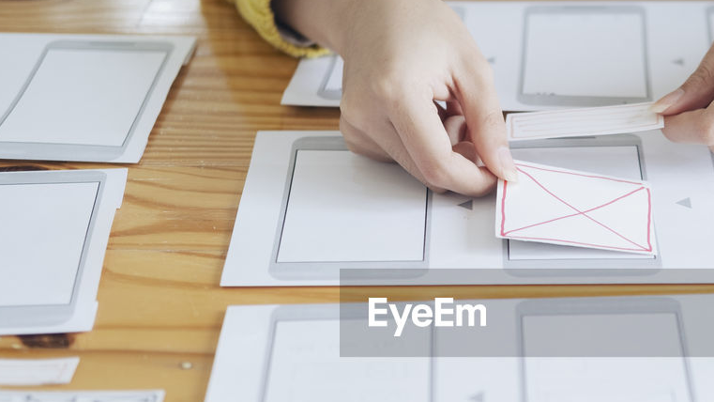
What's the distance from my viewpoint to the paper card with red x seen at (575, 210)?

511 mm from the camera.

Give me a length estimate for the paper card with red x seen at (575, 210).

My estimate is 66 mm.

